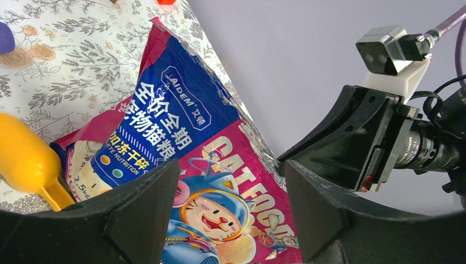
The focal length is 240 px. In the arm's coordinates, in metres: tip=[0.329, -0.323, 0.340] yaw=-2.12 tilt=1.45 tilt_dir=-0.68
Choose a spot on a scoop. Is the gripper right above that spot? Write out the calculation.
Scoop: pixel (29, 160)
Where the gripper would land: (70, 222)
Gap right in the image ≈ -0.076 m
Gap up in the image ≈ 0.061 m
Image right, in the arm's axes = (cos(yaw), sin(yaw)) = (cos(-2.12), sin(-2.12)) = (-0.522, -0.853)
Image up, in the arm's axes = (-sin(yaw), cos(yaw)) = (0.853, -0.522)
Move = gap right × image right + gap up × image up = -0.076 × (-0.522, -0.853) + 0.061 × (0.853, -0.522) = (0.092, 0.033) m
Target = tip + move = (0.329, -0.323) + (0.092, 0.033) = (0.421, -0.290) m
Distance to move = √(0.092² + 0.033²) = 0.098 m
Lined up (within 0.02 m)? 0.098 ≥ 0.02, so no
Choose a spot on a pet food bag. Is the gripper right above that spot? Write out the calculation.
Pet food bag: pixel (180, 120)
Where the gripper would land: (70, 222)
Gap right in the image ≈ 0.016 m
Gap up in the image ≈ 0.080 m
Image right, in the arm's axes = (cos(yaw), sin(yaw)) = (cos(-2.12), sin(-2.12)) = (-0.522, -0.853)
Image up, in the arm's axes = (-sin(yaw), cos(yaw)) = (0.853, -0.522)
Move = gap right × image right + gap up × image up = 0.016 × (-0.522, -0.853) + 0.080 × (0.853, -0.522) = (0.060, -0.055) m
Target = tip + move = (0.329, -0.323) + (0.060, -0.055) = (0.389, -0.378) m
Distance to move = √(0.060² + (-0.055)²) = 0.081 m
Lined up (within 0.02 m)? 0.081 ≥ 0.02, so no
